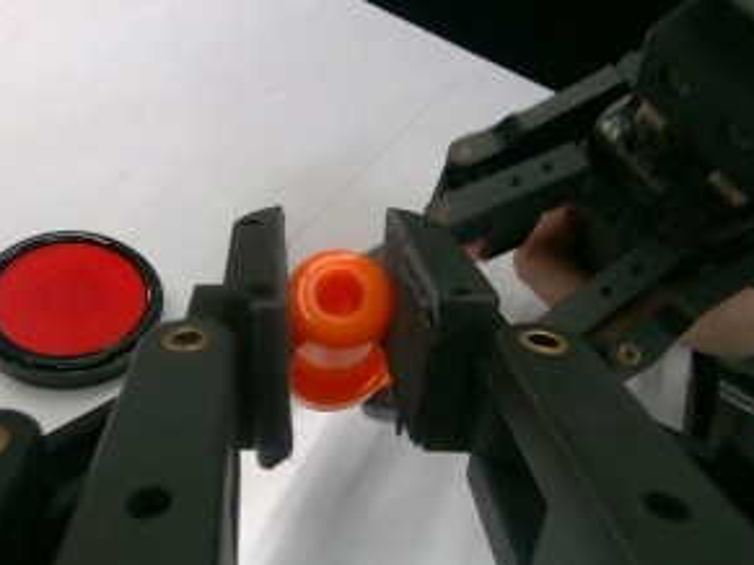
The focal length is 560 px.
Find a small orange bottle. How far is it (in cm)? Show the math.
Location: (338, 286)
Edge pixels: (342, 252), (342, 408)
Size in pixels = 408 - 252 = 156 px
Physical size ≈ 2.9 cm
Depth = focal length * physical size / size in pixels = 560 * 2.9 / 156 = 10.4 cm
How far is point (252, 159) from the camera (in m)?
0.311
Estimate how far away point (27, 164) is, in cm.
26.7
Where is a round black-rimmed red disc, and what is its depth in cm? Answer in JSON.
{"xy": [63, 304], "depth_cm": 21.0}
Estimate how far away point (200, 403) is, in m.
0.065
